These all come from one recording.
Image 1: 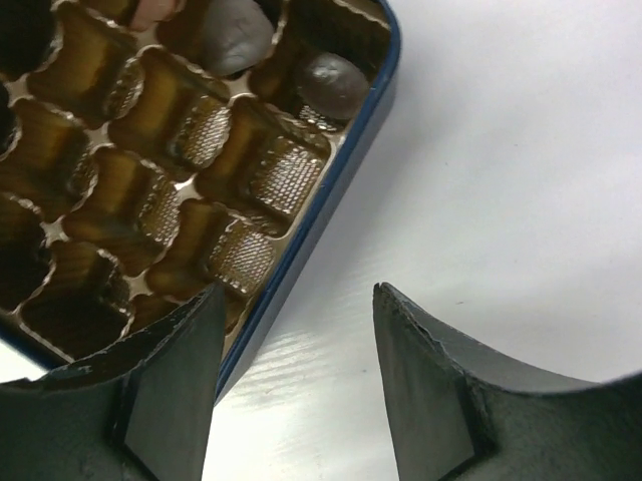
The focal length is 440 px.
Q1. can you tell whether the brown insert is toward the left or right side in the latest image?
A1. left

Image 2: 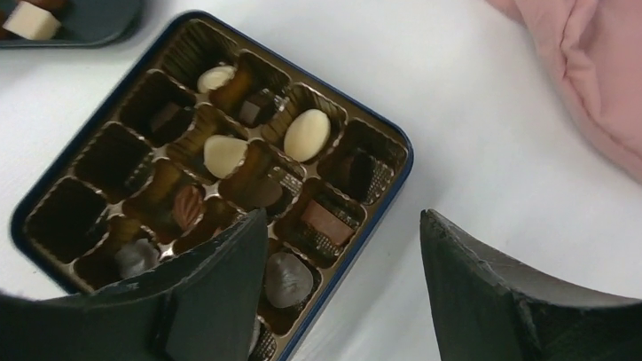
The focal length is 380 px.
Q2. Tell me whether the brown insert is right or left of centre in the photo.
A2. left

